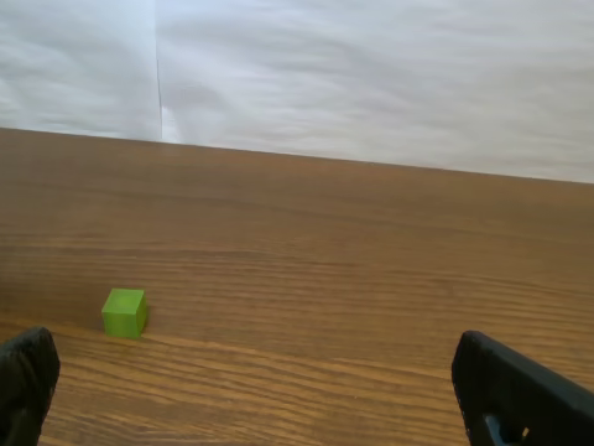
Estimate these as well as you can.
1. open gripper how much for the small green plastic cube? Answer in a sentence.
My estimate is 3.2 cm.
